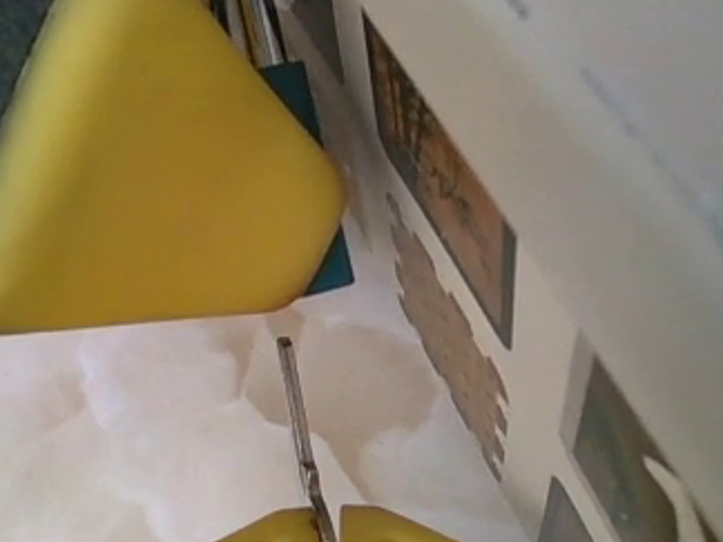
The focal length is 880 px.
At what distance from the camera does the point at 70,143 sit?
0.210 feet

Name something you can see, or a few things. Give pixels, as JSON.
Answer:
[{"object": "key", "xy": [300, 431]}]

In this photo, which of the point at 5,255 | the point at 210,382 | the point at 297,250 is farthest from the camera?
the point at 210,382

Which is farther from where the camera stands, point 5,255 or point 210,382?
point 210,382

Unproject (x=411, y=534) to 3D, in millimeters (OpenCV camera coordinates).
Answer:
(5, 25, 84)

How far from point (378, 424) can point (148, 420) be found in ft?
0.153

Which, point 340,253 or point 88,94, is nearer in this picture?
point 88,94

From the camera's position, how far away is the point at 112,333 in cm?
18.4

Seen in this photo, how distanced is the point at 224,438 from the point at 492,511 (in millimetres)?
52

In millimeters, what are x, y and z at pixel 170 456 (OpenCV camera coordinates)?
(-37, 36, 169)

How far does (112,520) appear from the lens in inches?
6.56

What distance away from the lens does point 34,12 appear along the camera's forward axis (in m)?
0.062

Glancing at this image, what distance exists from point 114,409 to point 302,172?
0.354 ft

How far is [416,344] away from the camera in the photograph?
0.166 m

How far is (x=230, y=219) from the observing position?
7.9 cm

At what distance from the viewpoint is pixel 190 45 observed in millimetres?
69

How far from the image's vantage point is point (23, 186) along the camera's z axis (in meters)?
0.063
